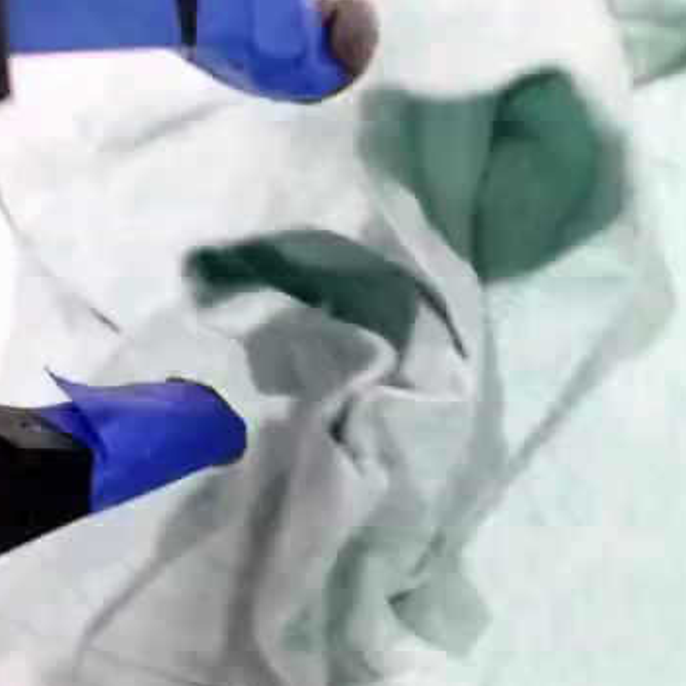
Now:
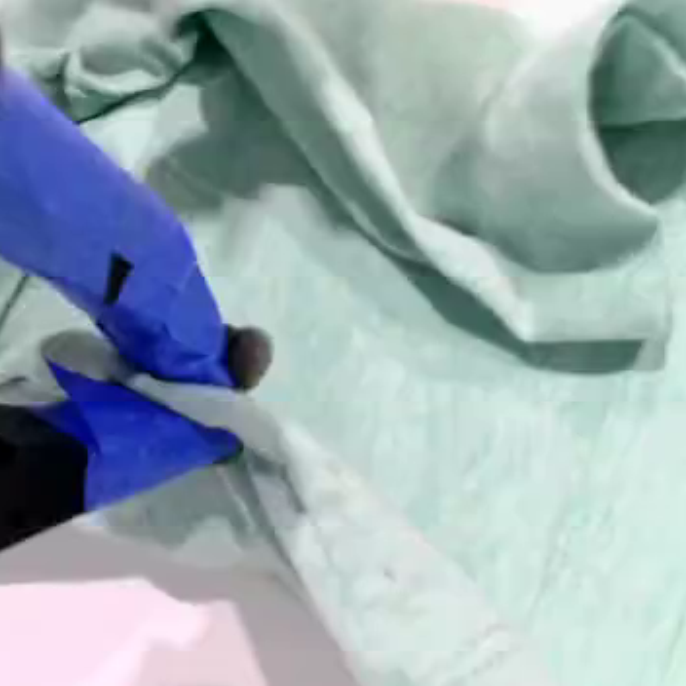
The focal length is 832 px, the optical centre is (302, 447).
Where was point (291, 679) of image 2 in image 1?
out of view
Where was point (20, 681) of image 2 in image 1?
out of view
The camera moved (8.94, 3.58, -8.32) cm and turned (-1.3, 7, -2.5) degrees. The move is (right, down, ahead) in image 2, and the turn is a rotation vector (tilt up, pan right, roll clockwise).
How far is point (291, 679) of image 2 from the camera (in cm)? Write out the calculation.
Match in image 1: out of view, so can't triangulate
Depth by eye ≈ 14.1 cm
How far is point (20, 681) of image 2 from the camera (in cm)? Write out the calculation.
Match in image 1: out of view, so can't triangulate
Depth by eye ≈ 17.3 cm
